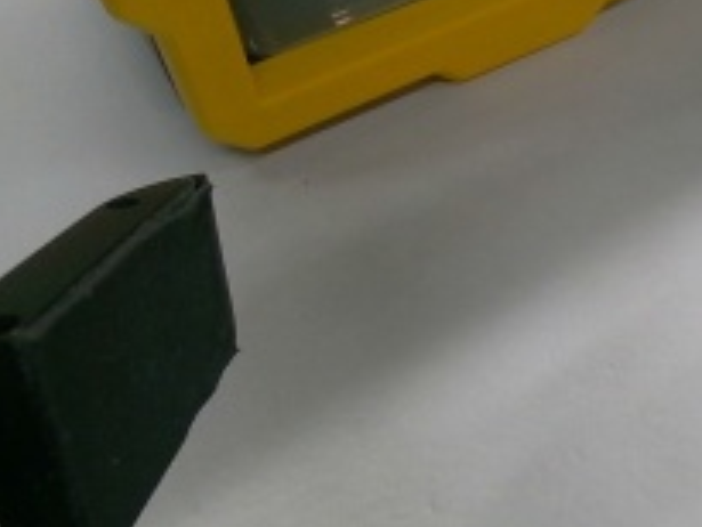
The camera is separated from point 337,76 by 20.9 cm.
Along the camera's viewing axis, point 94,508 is 7.6 cm out.
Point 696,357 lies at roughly 16.7 cm from the camera.
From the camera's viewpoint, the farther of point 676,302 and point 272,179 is point 272,179.
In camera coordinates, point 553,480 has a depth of 15.7 cm.
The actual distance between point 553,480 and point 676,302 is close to 5.7 cm.
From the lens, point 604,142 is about 21.1 cm away.
